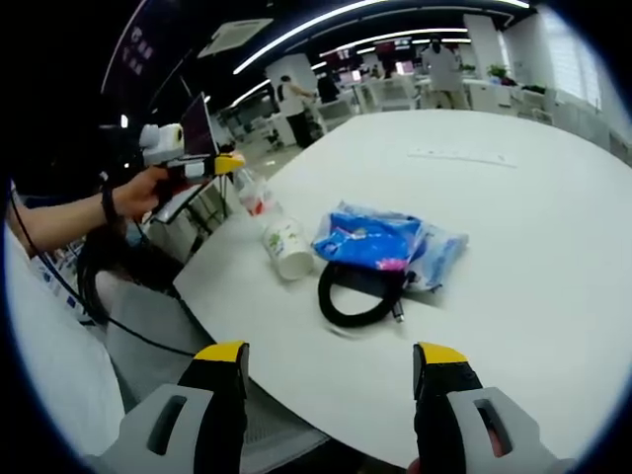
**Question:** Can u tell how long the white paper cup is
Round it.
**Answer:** It's 4 inches long.

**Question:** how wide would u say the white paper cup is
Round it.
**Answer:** Approximately 2 inches.

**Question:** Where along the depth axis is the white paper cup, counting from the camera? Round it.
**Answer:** 11 inches, roughly.

